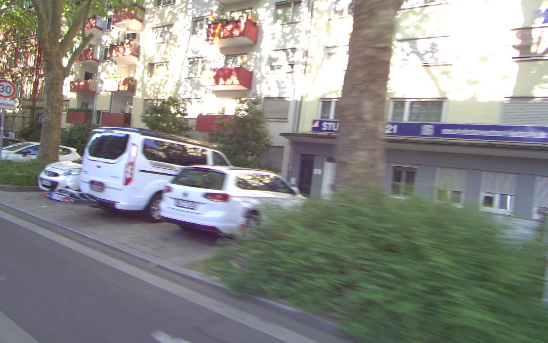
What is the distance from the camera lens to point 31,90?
34.4 m

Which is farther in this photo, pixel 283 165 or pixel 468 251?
pixel 283 165

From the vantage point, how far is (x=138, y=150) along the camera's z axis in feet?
22.7

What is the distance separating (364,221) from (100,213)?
21.0 feet

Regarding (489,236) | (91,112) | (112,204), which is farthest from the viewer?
(91,112)

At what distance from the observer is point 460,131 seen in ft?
42.7

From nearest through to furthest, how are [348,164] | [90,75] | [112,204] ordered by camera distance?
1. [348,164]
2. [112,204]
3. [90,75]

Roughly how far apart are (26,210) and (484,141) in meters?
14.9

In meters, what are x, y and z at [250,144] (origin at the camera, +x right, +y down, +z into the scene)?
(-1.26, -1.38, 16.83)

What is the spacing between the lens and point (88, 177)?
7.20m

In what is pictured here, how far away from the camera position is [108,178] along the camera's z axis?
688 centimetres

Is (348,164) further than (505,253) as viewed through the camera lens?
Yes

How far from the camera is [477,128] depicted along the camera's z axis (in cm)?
1274

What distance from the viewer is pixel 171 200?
6144 millimetres

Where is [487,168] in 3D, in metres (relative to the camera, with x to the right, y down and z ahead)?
(8.86, -0.12, 13.63)

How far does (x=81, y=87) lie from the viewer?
2860cm

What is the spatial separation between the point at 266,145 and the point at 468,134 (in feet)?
30.6

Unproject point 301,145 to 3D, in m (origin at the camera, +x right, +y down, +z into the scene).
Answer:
(1.54, -1.41, 17.92)

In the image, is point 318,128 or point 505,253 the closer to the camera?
point 505,253

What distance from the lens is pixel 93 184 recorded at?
23.4 ft

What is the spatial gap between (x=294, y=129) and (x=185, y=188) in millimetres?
12961

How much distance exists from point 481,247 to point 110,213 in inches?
301

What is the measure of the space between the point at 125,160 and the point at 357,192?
4.81m
